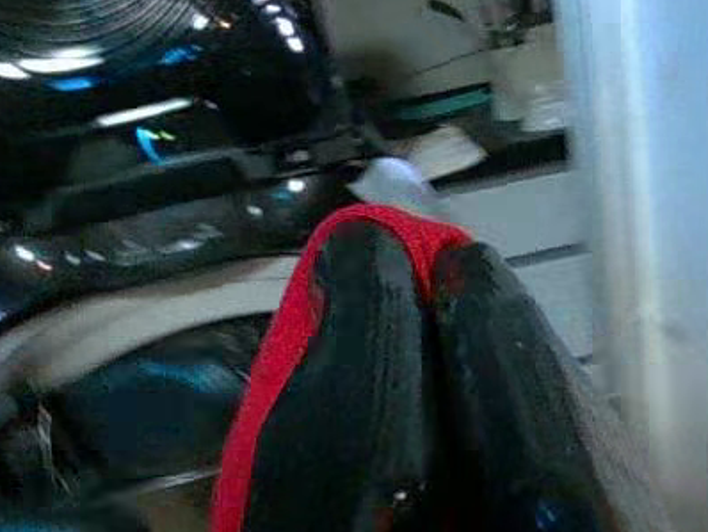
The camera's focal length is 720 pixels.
Relative to the camera, is the spot at pixel (324, 40) nearer than the spot at pixel (475, 287)? No.
Of the two, the spot at pixel (16, 98) and the spot at pixel (495, 369), which is closest to the camera? The spot at pixel (495, 369).
What depth would a depth sensor at the camera report for the spot at pixel (498, 314)? 2.9 in.
Give the depth of the spot at pixel (362, 370) relative to the camera. 2.6 in.
The spot at pixel (324, 40) is how far from the spot at pixel (498, 314)? 29.3 in.
The spot at pixel (580, 435) — depth? 2.5 in.
Estimate the real-world distance between the spot at pixel (580, 435) and the spot at pixel (16, 98). 34.1 in.
